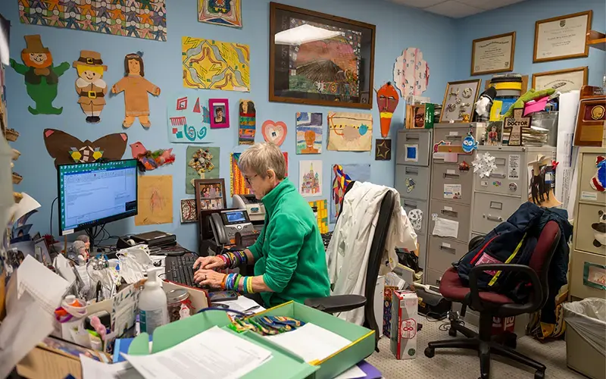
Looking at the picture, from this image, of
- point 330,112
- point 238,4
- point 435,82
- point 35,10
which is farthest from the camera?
point 435,82

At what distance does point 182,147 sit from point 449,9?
2.81 metres

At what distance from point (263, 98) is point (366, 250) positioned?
1.53 m

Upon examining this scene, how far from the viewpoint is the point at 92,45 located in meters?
2.31

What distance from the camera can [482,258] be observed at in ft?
8.18

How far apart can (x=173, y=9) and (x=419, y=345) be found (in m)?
2.73

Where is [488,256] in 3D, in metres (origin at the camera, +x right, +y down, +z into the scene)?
(1.13, 0.41, 2.48)

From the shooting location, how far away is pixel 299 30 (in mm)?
3109

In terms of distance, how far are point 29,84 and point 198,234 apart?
131 centimetres

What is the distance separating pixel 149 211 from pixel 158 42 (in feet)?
3.46

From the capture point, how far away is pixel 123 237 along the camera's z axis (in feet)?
7.59

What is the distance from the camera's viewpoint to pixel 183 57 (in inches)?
103

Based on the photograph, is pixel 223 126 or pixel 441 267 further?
pixel 441 267

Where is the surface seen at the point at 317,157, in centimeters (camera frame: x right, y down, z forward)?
(12, -26, 332)

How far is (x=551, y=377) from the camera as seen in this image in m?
2.41

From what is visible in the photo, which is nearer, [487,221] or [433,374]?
[433,374]

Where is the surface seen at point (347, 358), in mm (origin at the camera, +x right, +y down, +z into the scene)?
(107, 409, 989)

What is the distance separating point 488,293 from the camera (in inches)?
93.3

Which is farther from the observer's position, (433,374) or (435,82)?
(435,82)

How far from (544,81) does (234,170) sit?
2720mm

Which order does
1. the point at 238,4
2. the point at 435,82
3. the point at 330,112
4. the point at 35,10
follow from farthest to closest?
the point at 435,82 → the point at 330,112 → the point at 238,4 → the point at 35,10

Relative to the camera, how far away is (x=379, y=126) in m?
3.70

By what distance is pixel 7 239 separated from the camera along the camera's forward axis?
0.92 meters
